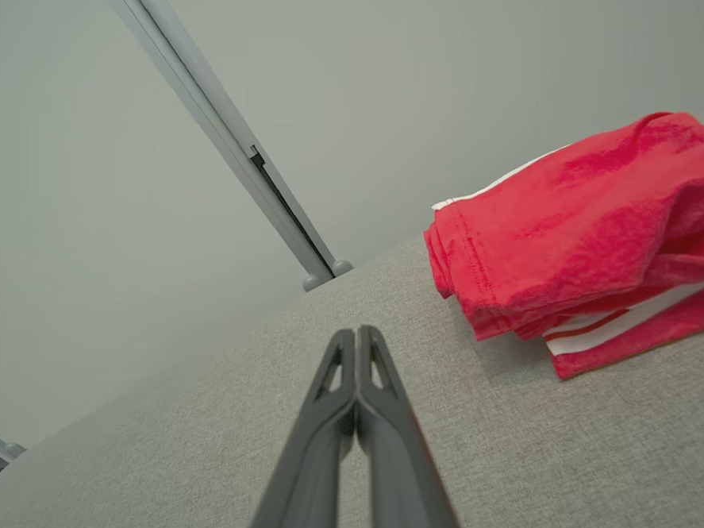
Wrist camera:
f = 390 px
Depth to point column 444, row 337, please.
Approximately 26.1 cm.
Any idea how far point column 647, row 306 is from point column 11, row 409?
Best guess: 130.2 cm.
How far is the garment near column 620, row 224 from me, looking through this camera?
Looks like 17.2 cm.
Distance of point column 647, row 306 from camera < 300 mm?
Yes
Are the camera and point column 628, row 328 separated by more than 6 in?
Yes
